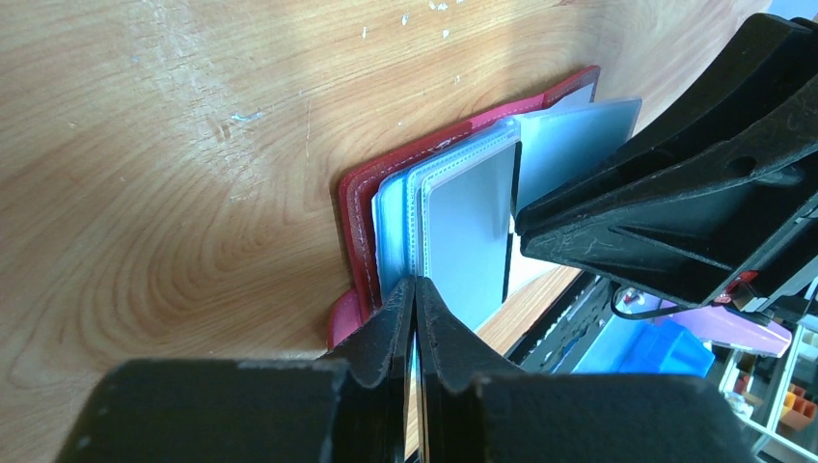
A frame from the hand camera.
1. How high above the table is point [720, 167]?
7.4 cm
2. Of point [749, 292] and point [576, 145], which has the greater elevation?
point [749, 292]
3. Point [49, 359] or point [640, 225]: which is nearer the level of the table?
point [49, 359]
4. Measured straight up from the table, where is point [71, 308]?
0.0 cm
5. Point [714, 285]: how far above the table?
8.6 cm
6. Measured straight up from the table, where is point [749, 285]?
9.6 cm
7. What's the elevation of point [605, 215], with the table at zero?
4.5 cm
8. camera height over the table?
9.2 cm
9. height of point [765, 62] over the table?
7.1 cm
